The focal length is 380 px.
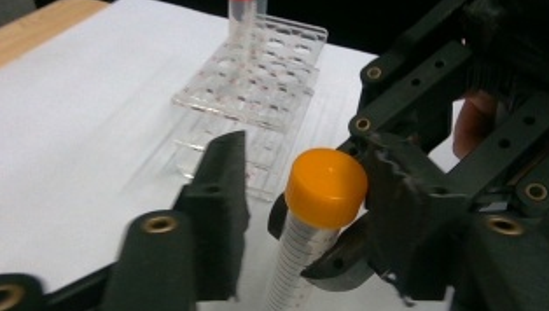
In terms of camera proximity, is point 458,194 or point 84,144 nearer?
point 458,194

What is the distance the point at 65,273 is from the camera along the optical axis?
23.1 centimetres

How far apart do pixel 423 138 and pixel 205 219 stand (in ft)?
0.35

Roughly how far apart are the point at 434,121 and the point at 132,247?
0.12m

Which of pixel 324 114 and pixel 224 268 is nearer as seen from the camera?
pixel 224 268

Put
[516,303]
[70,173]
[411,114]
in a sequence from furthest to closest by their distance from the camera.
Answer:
[70,173] > [411,114] > [516,303]

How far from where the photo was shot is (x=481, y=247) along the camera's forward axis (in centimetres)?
6.2

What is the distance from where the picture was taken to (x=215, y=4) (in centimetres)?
112.2

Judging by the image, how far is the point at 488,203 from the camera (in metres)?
0.11

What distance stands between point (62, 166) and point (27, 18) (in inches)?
12.53

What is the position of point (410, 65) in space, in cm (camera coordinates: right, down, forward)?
(5.0, -3.3, 14.1)

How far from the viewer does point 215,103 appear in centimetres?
25.6

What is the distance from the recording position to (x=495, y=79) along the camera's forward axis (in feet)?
0.44

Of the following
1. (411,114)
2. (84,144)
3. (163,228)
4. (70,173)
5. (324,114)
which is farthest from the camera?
(324,114)

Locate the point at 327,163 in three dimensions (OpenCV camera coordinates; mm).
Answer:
(14, 2, 103)

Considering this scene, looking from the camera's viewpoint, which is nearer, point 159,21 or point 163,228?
point 163,228

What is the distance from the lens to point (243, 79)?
0.28 metres

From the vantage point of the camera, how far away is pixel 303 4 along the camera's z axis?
0.96 meters

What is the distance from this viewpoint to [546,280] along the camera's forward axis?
5.4cm

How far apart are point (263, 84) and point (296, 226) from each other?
7.52 inches

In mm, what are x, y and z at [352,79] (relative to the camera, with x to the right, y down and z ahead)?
(88, -86, 430)

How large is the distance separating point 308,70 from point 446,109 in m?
0.17

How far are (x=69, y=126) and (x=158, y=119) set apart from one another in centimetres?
7.4
